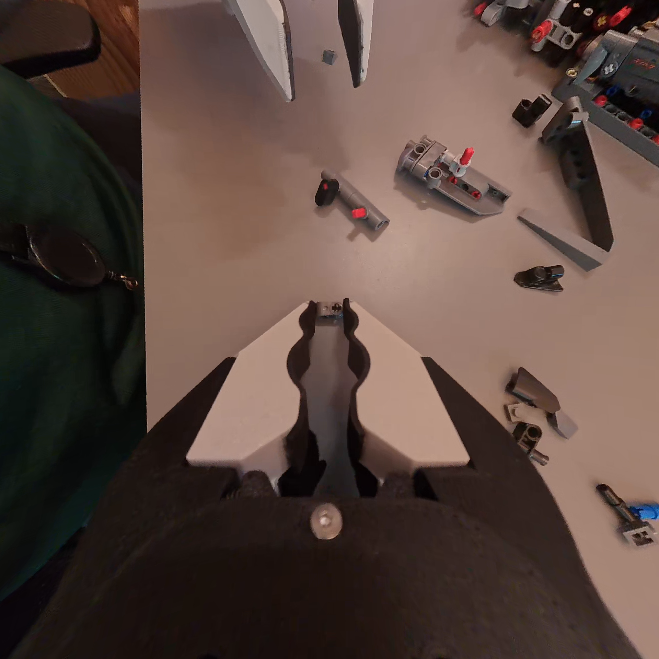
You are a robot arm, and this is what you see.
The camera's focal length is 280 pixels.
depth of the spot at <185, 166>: 18.2 centimeters.
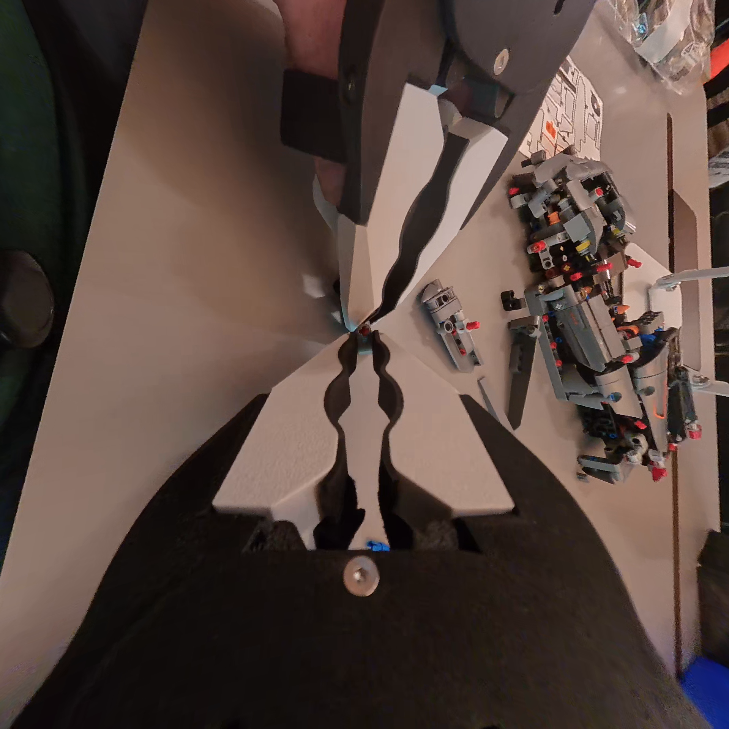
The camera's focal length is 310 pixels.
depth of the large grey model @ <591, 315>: 22.8 centimeters.
